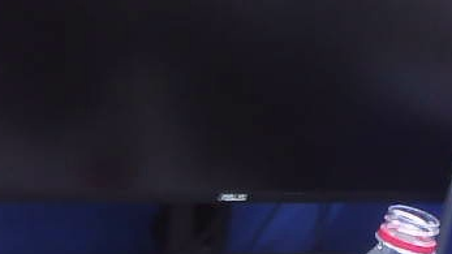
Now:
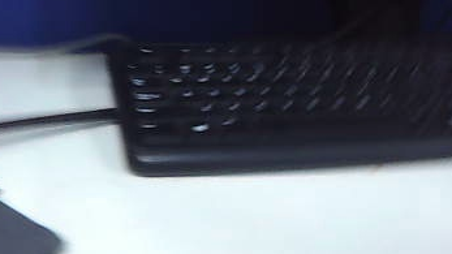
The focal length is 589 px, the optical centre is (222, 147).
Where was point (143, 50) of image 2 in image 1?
out of view
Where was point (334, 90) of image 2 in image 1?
out of view
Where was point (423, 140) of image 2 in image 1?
out of view
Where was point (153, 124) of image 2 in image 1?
out of view
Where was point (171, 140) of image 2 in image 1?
out of view
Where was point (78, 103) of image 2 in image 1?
out of view
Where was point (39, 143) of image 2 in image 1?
out of view
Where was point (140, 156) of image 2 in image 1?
out of view
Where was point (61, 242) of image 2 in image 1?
out of view
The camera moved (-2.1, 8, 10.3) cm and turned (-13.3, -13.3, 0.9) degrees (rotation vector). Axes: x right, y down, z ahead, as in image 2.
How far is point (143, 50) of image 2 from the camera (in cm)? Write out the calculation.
Match in image 1: out of view, so can't triangulate
Depth by eye ~ 44.9 cm
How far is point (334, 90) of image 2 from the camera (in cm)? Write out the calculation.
Match in image 1: out of view, so can't triangulate
Depth by eye ~ 41.3 cm
